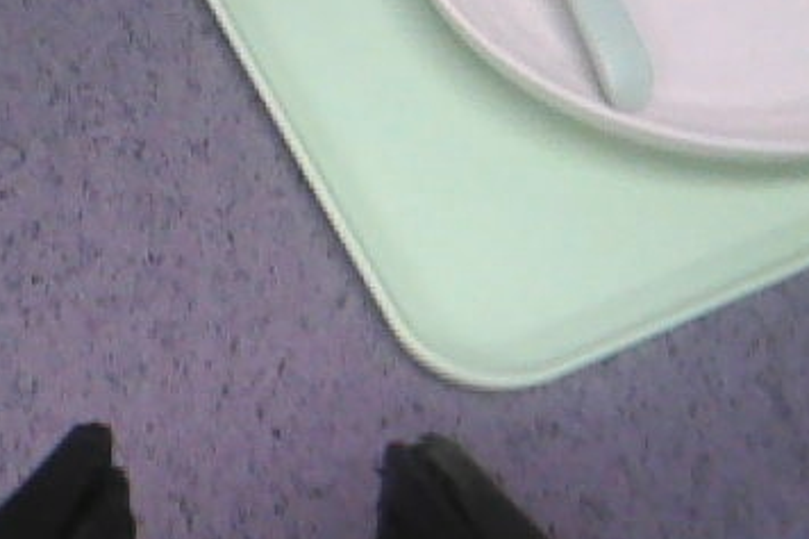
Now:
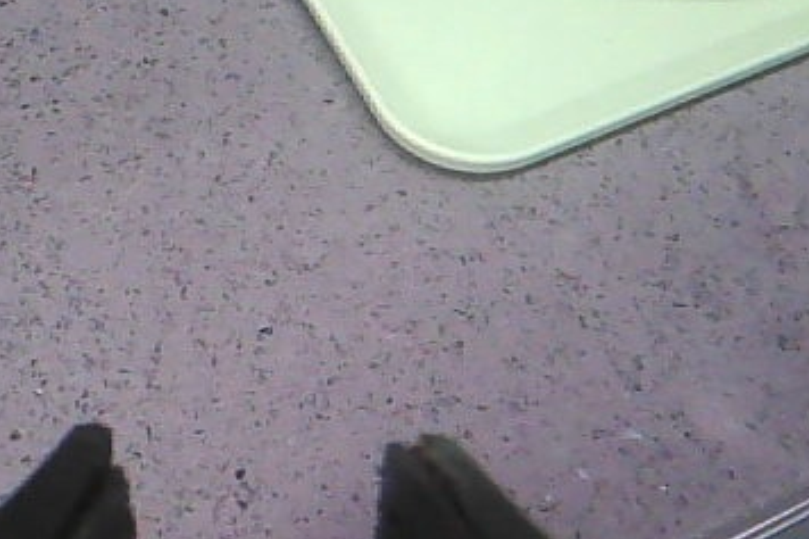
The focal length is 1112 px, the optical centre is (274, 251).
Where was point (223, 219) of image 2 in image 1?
[234, 439]
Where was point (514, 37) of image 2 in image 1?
[534, 230]
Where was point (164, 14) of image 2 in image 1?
[173, 205]
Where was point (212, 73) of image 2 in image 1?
[222, 272]
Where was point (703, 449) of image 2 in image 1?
out of view
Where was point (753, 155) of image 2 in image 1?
[785, 363]
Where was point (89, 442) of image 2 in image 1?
on the gripper
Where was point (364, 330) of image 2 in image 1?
out of view
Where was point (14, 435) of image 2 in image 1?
out of view
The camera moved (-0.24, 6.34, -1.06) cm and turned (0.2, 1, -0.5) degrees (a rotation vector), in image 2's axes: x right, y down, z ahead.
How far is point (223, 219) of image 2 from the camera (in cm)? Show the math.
Match in image 1: (234, 439)
Lens distortion: small
Corrected for the turn = (234, 439) rotated by (-0.2, -1, 0.5) degrees = (213, 443)
Disparity in y = 443 - 219 = 224 px
Pixels from centre = 443 - 251 = 192 px
Depth = (focal length · move down - pixels from centre · move ahead) / disparity = (1112 · 6.34 - 192 · (-1.06)) / 224 = (7050.08 - (-203.52)) / 224 = 7253.6 / 224 = 32.4 cm
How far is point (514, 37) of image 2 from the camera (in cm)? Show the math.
Match in image 1: (534, 230)
Lens distortion: small
Corrected for the turn = (534, 230) rotated by (-0.2, -1, 0.5) degrees = (514, 236)
Disparity in y = 236 - 37 = 199 px
Pixels from centre = 236 - 251 = -15 px
Depth = (focal length · move down - pixels from centre · move ahead) / disparity = (1112 · 6.34 - (-15) · (-1.06)) / 199 = (7050.08 - 15.9) / 199 = 7034.18 / 199 = 35.3 cm
